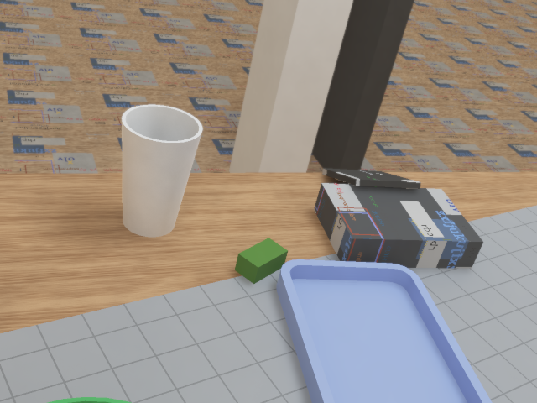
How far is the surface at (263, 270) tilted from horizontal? 89 degrees
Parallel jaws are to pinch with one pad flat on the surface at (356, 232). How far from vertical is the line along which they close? 0 degrees
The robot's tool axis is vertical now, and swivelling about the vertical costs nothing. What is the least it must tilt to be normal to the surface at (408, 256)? 90 degrees
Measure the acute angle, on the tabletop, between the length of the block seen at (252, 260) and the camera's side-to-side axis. 50 degrees
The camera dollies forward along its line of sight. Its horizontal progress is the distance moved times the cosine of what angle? 31 degrees
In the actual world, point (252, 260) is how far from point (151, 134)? 145 mm
